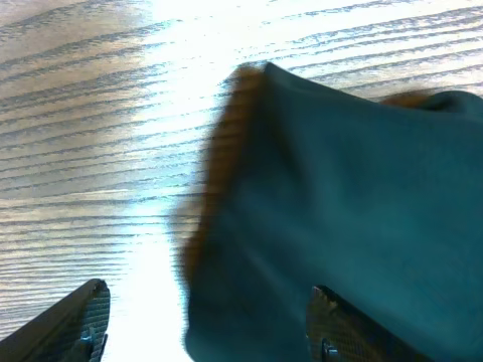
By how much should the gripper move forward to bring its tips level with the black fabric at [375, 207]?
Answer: Estimated 9.4 cm.
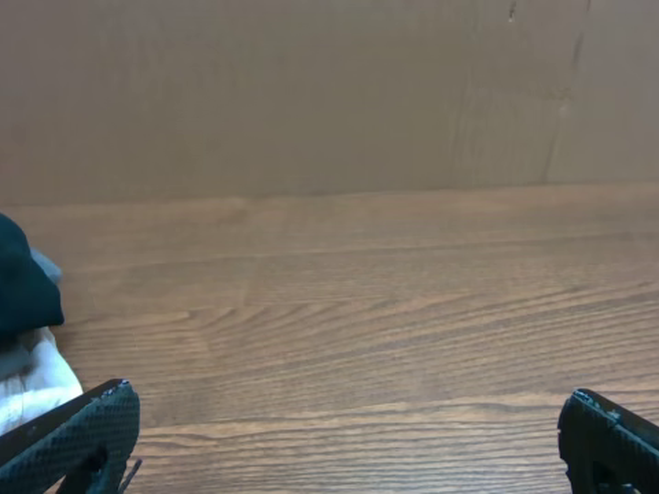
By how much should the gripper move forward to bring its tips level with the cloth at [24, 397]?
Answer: Estimated 13.3 cm.
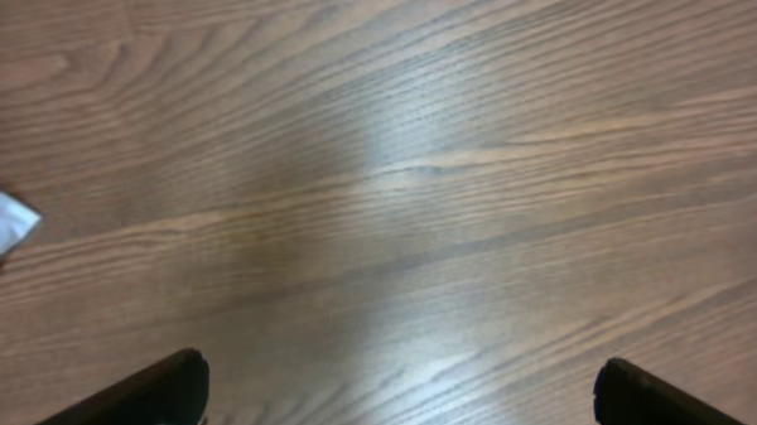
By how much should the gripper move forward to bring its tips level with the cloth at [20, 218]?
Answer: Estimated 18.0 cm.
